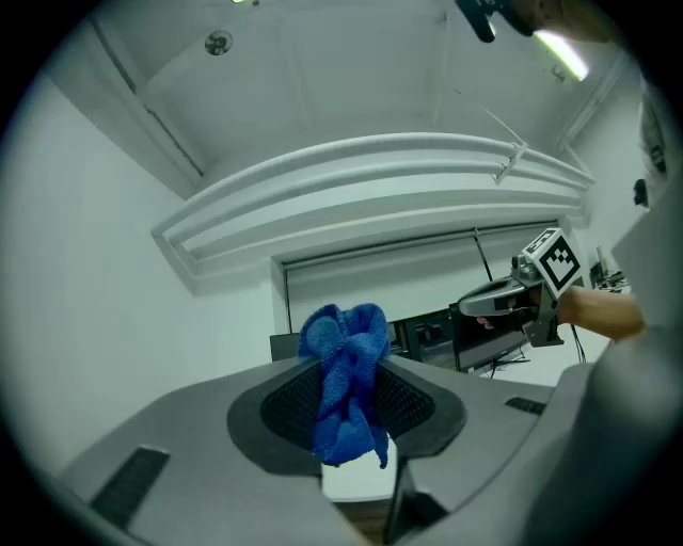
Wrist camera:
In this image, the spot at (491, 274) is behind the cloth at (346, 386) by roughly 1025 mm.
By my estimate, the spot at (275, 334) is 1014 mm from the camera.
Between the spot at (418, 318) and the spot at (260, 197), the nearer to the camera turns out to be the spot at (260, 197).
The image puts the spot at (304, 378) at a depth of 89 mm.
